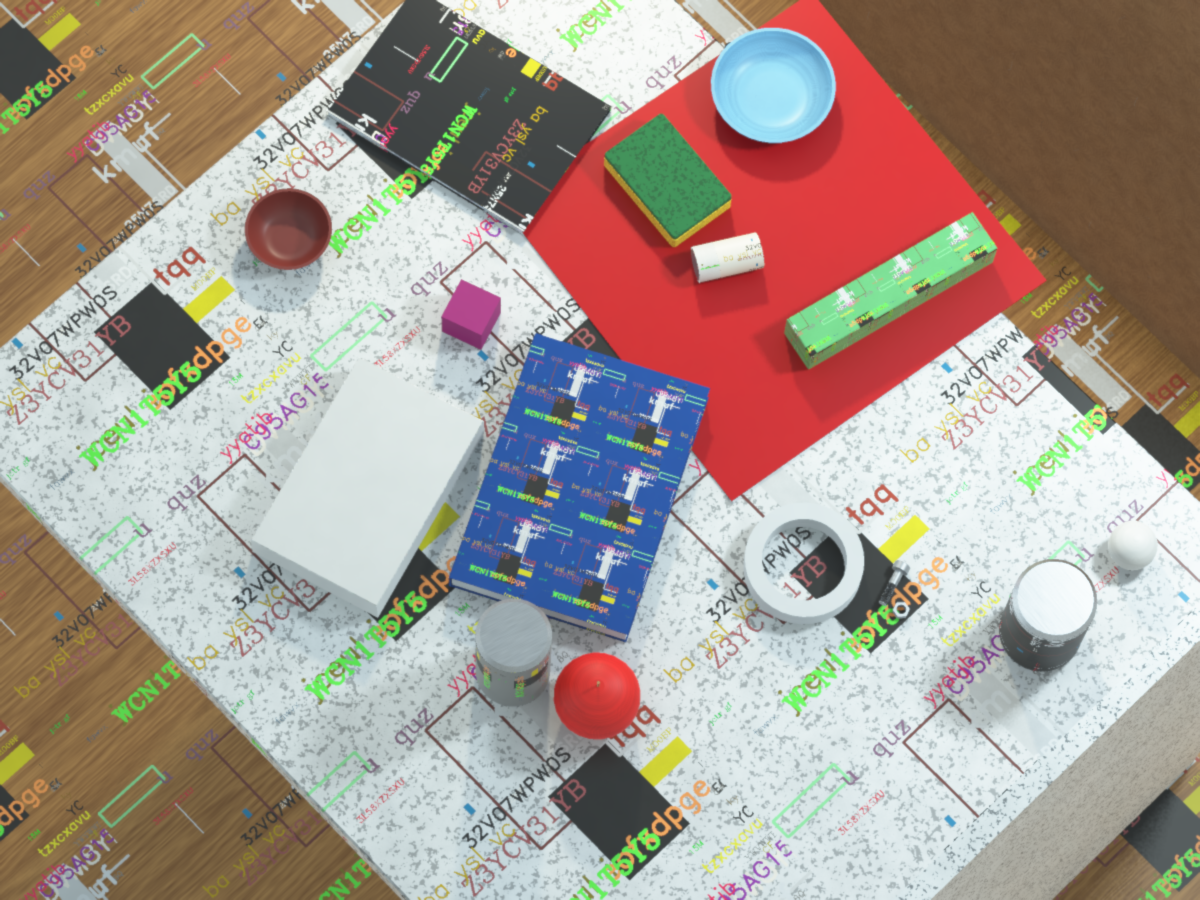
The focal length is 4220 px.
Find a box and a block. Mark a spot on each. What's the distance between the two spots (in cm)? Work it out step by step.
Box: pixel (890, 290), depth ≈ 382.4 cm
Block: pixel (471, 314), depth ≈ 380.6 cm
Gap in the image plane ≈ 37.9 cm
Depth gap = 382.4 − 380.6 = 1.8 cm
Total distance = √(gap in the image plane² + depth gap²) = √(37.9² + 1.8²) = 37.9 cm
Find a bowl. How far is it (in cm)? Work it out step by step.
Pixel: (288, 229)
Opposite edges: (258, 258), (317, 199)
Apparent size = √((317 − 258)² + (258 − 199)²) = 83 px
Actual size ≈ 7.7 cm
Depth = focal length × actual size / apparent size = 4220 × 7.7 / 83 = 391.5 cm
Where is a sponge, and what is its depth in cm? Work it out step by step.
Pixel: (667, 180)
Opposite edges: (630, 135), (705, 224)
Apparent size = √((705 − 630)² + (224 − 135)²) = 116 px
Actual size ≈ 11.0 cm
Depth = focal length × actual size / apparent size = 4220 × 11.0 / 116 = 400.2 cm
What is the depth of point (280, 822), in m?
4.343
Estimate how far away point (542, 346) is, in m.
3.810
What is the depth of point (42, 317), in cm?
383.7
